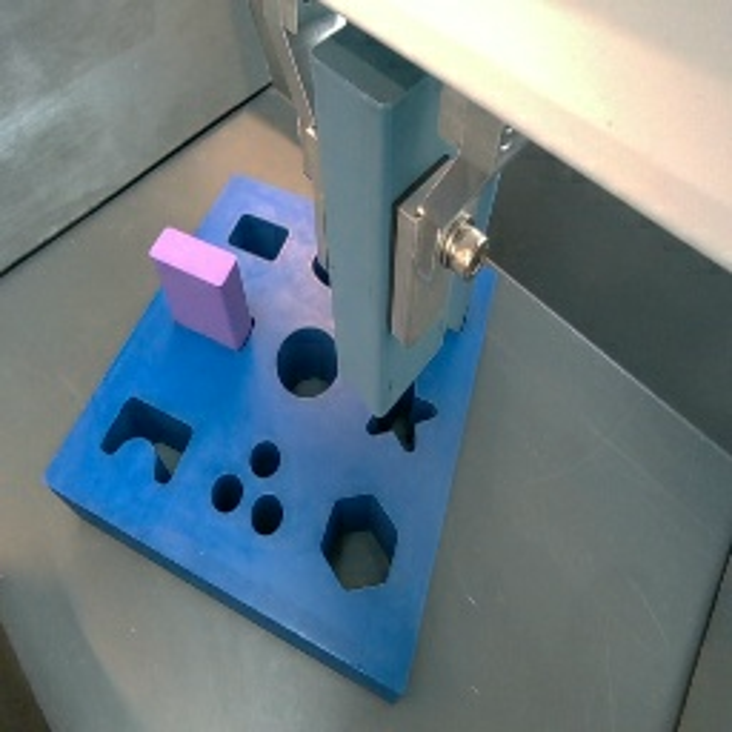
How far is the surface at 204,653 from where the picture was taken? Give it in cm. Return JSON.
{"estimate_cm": 27.2}
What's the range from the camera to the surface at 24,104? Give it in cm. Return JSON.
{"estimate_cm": 39.0}
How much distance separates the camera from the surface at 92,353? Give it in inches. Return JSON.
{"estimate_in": 14.3}
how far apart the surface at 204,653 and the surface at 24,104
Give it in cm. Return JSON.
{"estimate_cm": 38.4}
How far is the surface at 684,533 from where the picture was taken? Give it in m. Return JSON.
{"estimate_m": 0.309}
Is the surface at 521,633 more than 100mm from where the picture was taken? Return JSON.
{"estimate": true}
